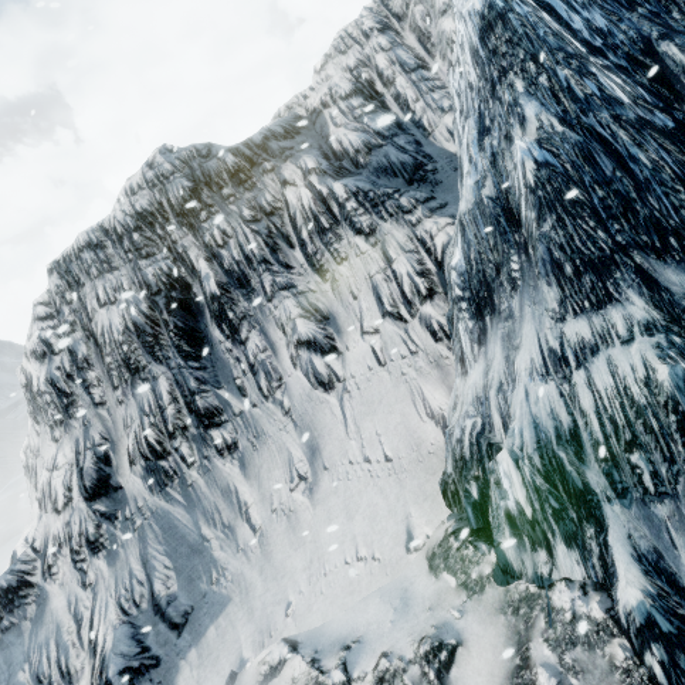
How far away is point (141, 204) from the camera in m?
7.65

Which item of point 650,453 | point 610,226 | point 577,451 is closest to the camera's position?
point 650,453

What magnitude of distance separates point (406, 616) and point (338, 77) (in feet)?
30.2

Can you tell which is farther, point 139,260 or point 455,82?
point 139,260

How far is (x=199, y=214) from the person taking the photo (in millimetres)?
7472

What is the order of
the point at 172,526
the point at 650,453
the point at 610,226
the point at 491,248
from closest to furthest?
the point at 650,453 → the point at 610,226 → the point at 491,248 → the point at 172,526

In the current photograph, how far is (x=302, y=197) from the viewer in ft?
23.8

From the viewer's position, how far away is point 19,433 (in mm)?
31129

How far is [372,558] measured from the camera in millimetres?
4592

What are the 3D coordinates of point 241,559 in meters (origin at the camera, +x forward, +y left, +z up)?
(5.41, 1.14, -2.49)

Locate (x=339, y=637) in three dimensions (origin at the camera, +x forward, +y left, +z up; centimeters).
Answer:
(410, 1, -261)

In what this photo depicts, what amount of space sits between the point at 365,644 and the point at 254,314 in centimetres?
450

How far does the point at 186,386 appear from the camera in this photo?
6.59 m

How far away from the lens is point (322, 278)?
6782mm

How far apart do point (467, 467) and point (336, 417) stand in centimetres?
211

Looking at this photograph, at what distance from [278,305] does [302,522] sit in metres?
3.02

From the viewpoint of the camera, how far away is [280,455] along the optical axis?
5.95 metres

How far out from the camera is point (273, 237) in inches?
281

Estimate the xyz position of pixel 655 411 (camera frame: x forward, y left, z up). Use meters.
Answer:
(2.84, -2.07, -0.46)

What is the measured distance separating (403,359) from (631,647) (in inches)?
146

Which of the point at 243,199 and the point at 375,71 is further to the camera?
the point at 375,71

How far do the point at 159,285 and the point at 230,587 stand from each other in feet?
14.2

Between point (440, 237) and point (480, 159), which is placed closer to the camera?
point (480, 159)
